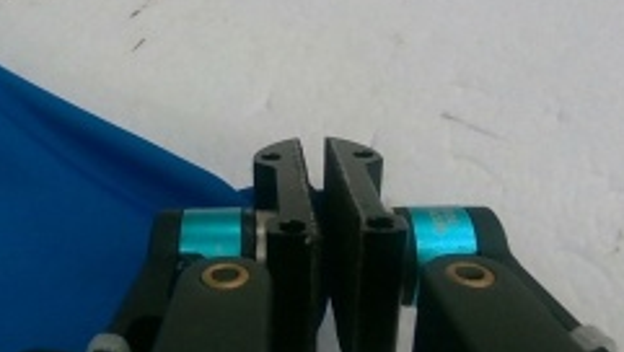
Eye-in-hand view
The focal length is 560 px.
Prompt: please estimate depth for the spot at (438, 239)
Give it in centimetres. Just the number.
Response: 8.4

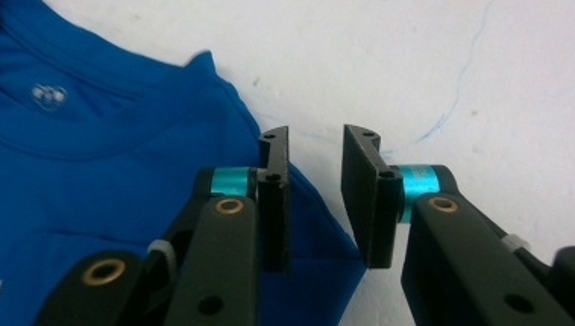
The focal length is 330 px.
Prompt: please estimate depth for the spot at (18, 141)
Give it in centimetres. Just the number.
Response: 13.0

